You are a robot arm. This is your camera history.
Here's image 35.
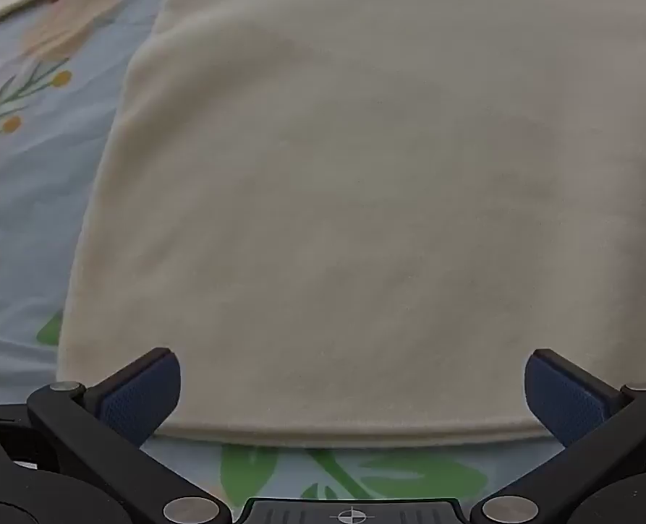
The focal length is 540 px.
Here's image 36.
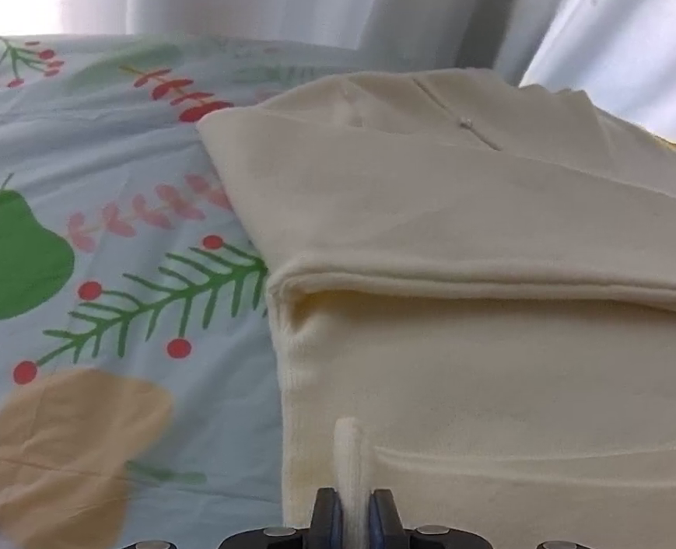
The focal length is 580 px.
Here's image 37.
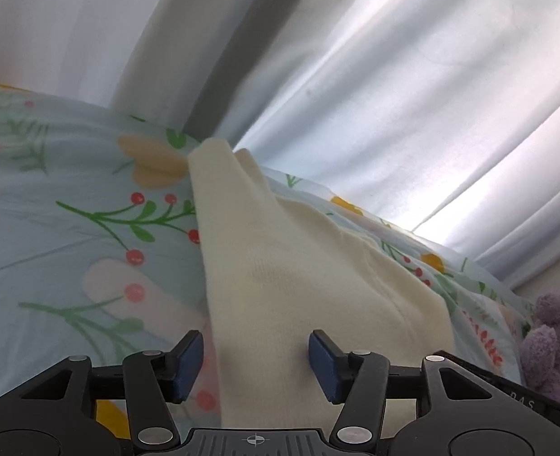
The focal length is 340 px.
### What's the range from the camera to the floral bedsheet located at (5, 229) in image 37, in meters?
0.154 m

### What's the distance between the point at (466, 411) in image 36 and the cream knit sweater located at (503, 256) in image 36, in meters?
0.083 m

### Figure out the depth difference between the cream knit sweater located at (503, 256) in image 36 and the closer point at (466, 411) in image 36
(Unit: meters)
0.049 m

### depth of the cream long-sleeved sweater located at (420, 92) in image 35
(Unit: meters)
0.255 m

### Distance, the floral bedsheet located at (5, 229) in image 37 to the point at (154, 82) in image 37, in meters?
0.190 m

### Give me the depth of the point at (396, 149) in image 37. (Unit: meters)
0.414 m

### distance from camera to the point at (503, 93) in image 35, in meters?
0.252 m

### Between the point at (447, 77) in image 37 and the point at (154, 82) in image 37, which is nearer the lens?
the point at (154, 82) in image 37

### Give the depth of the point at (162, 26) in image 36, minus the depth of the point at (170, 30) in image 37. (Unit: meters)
0.169 m

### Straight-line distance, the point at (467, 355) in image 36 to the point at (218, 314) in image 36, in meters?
0.103 m

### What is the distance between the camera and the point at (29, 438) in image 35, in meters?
0.082 m

